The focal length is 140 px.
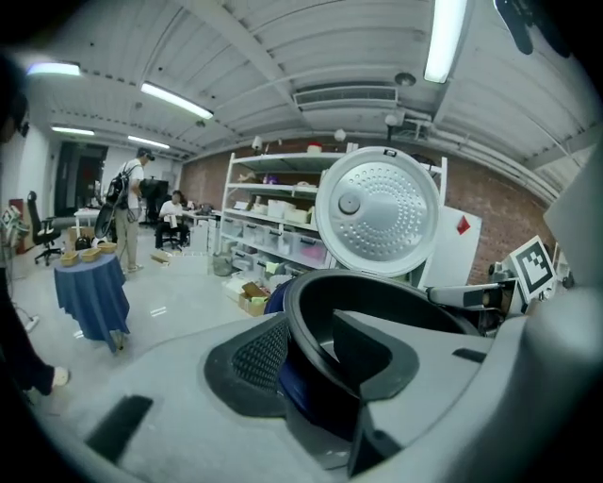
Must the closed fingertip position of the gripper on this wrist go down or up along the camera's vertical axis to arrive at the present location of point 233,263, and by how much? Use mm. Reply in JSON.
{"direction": "down", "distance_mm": 293}

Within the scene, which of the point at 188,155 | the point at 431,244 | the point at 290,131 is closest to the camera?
the point at 431,244

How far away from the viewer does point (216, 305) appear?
135.7 cm

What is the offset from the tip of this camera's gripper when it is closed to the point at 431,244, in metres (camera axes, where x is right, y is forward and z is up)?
(0.244, 0.127, 0.047)

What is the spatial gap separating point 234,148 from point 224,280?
3.005m

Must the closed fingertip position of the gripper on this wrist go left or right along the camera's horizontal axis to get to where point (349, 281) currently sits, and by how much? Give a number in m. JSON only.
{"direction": "right", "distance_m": 0.045}

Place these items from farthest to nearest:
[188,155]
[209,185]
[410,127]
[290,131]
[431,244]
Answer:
1. [188,155]
2. [209,185]
3. [290,131]
4. [410,127]
5. [431,244]

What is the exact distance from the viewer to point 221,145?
3059mm

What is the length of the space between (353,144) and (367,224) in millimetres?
1500

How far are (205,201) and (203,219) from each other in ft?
4.017

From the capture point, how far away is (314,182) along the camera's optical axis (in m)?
2.127

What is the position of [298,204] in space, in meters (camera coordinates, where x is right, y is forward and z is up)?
(-0.144, 2.279, 0.609)

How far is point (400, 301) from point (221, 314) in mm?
1631

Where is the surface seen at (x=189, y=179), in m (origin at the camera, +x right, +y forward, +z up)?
(-3.983, 3.819, 2.102)

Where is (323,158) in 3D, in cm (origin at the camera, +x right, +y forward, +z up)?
(19.0, 149.3, 95.8)

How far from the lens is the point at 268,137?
234.8 centimetres

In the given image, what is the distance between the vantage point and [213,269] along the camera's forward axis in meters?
1.985

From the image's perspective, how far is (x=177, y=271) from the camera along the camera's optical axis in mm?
1582

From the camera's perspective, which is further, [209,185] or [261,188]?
[209,185]

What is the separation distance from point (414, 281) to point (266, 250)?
181.9cm

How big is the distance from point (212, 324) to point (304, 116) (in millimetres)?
2758

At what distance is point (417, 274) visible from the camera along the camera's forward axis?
1.290 metres

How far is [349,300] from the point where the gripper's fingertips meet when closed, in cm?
8.0

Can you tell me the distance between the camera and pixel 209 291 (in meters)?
1.533

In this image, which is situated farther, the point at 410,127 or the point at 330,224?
the point at 410,127

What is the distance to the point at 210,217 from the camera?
2653 millimetres

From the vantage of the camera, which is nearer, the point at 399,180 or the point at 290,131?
the point at 399,180
